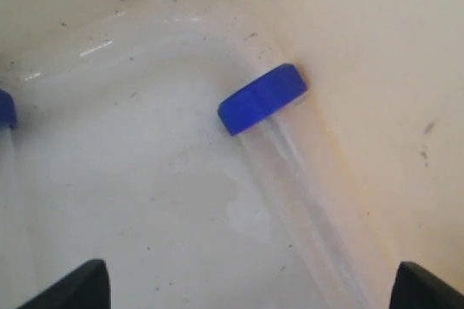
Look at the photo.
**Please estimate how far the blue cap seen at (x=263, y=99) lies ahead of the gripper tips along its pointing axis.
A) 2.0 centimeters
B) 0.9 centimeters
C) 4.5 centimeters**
C

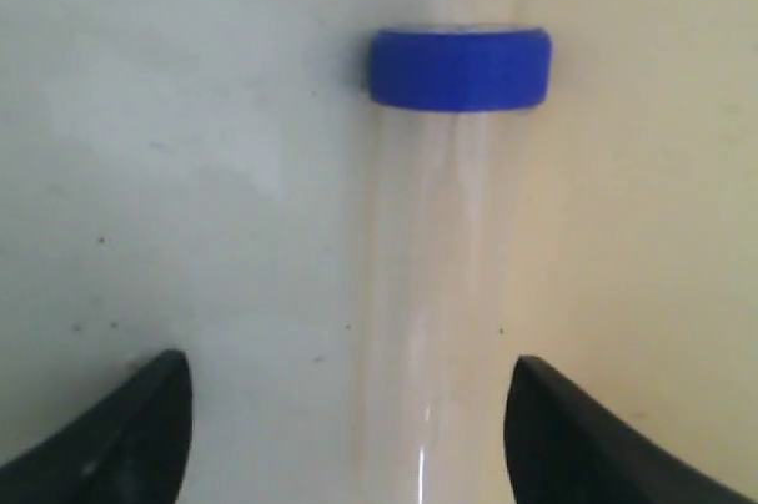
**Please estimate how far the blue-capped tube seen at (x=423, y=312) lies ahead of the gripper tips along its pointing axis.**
2.4 centimeters.

